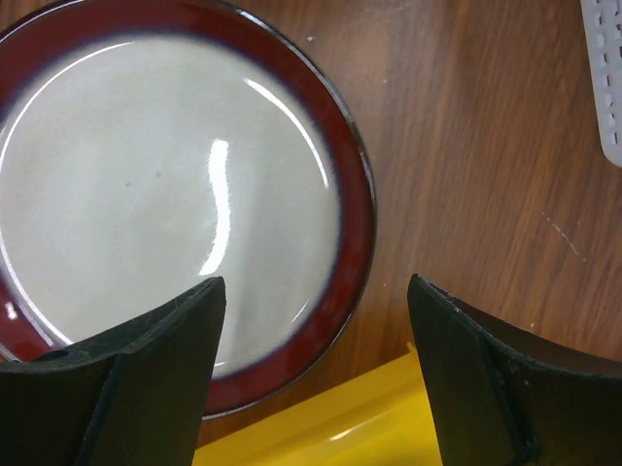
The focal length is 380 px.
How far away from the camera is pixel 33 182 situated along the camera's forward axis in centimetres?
18.0

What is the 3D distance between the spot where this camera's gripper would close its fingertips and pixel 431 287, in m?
0.045

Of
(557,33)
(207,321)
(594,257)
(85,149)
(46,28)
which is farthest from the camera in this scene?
(594,257)

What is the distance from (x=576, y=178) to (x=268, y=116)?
188 mm

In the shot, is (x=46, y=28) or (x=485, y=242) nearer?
(x=46, y=28)

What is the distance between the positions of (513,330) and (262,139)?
0.460 ft

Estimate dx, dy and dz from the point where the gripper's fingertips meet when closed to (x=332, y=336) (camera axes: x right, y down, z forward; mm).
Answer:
(8, 30, 39)

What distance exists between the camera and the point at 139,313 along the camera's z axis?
7.70 inches

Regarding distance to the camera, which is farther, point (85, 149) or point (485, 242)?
point (485, 242)

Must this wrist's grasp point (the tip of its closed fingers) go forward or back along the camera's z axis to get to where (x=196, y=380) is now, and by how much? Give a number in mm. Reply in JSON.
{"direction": "back", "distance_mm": 35}

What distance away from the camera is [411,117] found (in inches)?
8.51

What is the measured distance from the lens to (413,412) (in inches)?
6.82

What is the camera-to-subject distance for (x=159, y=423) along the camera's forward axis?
89 millimetres

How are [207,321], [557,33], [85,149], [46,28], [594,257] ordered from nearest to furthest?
[207,321] → [46,28] → [85,149] → [557,33] → [594,257]

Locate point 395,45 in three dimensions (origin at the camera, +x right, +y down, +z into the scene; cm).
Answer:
(4.2, -10.7, 20.9)

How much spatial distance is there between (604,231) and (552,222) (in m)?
0.036

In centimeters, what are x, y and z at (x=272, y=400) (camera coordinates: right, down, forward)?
(-2.8, 9.8, 23.1)

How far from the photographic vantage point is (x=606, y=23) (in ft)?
0.628

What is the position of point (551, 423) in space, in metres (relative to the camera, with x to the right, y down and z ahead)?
(0.036, 0.029, 0.059)

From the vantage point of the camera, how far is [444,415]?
10.6 cm

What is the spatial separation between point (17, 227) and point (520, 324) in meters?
0.287

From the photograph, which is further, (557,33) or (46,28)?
(557,33)

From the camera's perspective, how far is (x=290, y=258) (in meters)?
0.195

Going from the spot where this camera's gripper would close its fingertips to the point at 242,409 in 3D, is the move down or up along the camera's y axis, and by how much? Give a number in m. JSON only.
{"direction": "down", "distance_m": 0.068}

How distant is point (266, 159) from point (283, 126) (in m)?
0.018

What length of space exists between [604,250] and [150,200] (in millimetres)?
269

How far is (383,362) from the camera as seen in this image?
0.236m
